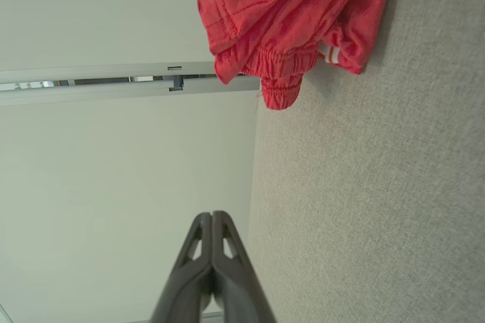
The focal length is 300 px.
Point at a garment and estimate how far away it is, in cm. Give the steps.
Position in the image: (273, 16)
Endpoints: (209, 44), (373, 44)
Span in pixels = 373 - 209 = 164 px
Real span: about 9.5 cm
Depth = focal length * real span / span in pixels = 300 * 9.5 / 164 = 17.4 cm
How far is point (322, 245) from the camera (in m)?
0.263
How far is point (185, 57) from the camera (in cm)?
73.7
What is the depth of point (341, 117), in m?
0.219
